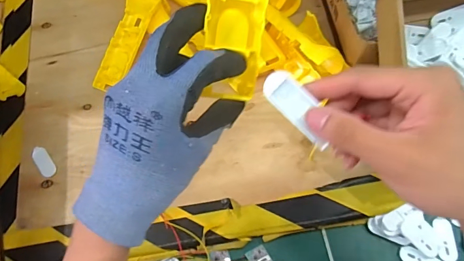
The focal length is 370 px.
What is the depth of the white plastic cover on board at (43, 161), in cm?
50.3
